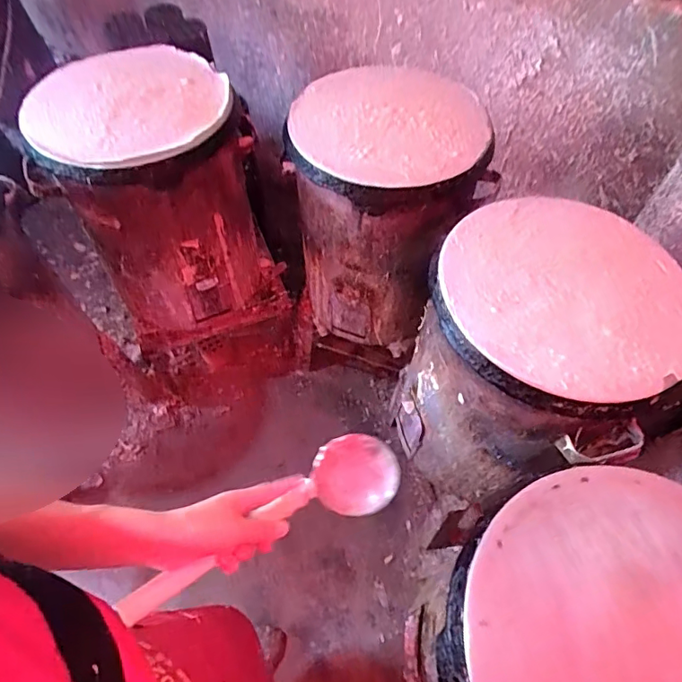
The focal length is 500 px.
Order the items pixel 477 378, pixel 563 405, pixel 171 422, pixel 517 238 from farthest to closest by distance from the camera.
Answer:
pixel 171 422 → pixel 517 238 → pixel 477 378 → pixel 563 405

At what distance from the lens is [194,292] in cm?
119.1

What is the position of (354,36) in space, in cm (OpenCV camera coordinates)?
(4.8, -113.4, 186.2)

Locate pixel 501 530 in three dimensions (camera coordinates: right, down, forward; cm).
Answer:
(17.9, 21.2, 56.0)

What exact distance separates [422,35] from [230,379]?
4.262 ft

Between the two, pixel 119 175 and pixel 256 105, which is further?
pixel 256 105

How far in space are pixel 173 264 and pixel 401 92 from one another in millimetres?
606

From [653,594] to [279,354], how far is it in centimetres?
126.2

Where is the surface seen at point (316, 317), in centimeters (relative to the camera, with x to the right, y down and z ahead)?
(-6.7, -6.4, 135.2)

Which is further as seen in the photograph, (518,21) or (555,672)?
(518,21)

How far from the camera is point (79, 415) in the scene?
1199 mm

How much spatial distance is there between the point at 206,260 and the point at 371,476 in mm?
706

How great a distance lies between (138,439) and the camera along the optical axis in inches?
59.89

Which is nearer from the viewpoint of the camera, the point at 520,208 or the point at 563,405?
the point at 563,405

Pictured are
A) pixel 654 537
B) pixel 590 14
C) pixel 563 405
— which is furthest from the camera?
pixel 590 14

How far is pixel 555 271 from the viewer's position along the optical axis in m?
0.767

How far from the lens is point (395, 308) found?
121.5 cm

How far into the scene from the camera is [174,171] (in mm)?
921

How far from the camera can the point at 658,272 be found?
773 millimetres

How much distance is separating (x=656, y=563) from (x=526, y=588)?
0.500ft

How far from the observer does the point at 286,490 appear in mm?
516

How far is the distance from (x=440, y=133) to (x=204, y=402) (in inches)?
44.88

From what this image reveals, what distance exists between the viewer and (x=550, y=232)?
32.51 inches
